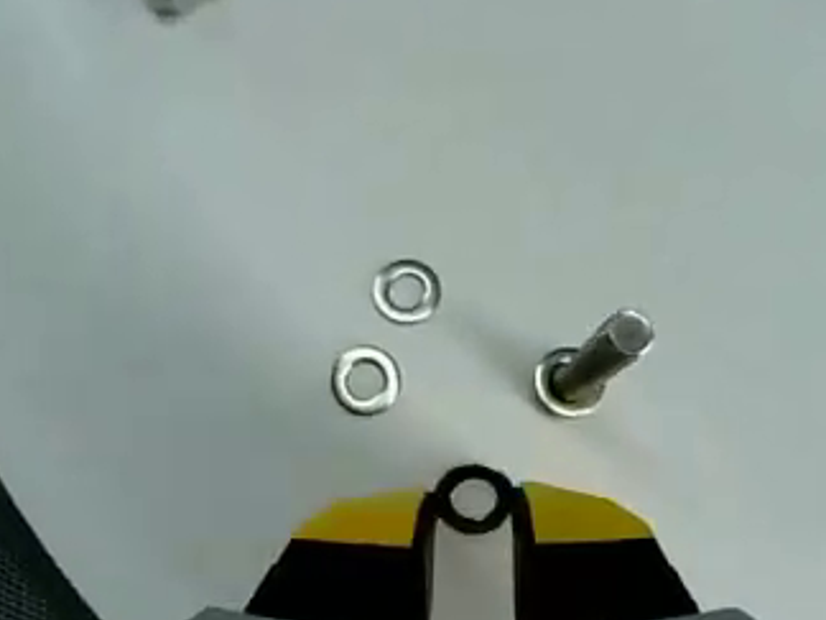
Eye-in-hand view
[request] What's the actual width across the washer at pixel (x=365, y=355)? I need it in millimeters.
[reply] about 19 mm
